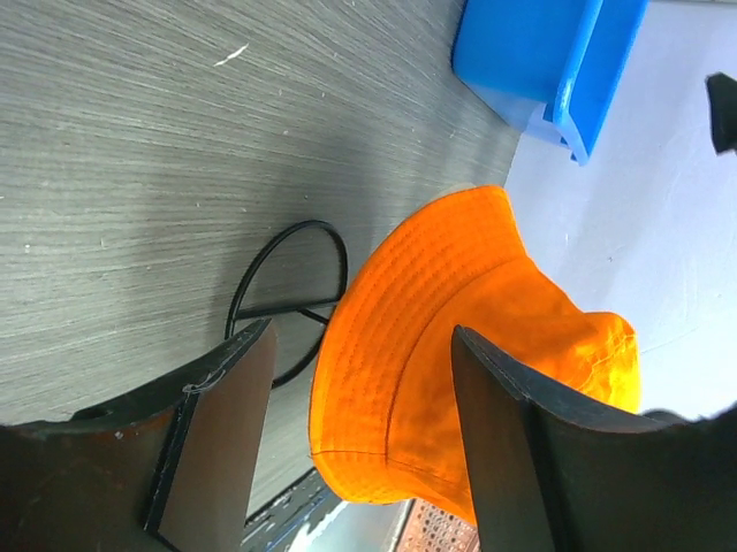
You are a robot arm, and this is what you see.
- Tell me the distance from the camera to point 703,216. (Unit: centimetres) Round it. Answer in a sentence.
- Seen from the camera, point 703,216 lies at a depth of 73 centimeters.
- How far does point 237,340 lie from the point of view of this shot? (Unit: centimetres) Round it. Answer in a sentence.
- The distance from the camera to point 237,340 comes out to 12 centimeters.
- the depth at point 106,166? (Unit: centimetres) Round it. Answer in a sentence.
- Point 106,166 lies at roughly 20 centimeters from the camera.
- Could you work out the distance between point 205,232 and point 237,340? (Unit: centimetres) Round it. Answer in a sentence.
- Measured in 3D, the distance from point 205,232 to point 237,340 is 15 centimeters.
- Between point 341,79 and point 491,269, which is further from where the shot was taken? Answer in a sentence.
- Of the two, point 491,269 and point 341,79, the farther is point 341,79.
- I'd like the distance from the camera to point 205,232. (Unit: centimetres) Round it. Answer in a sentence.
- The distance from the camera to point 205,232 comes out to 26 centimeters.
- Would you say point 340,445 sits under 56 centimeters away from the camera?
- Yes.
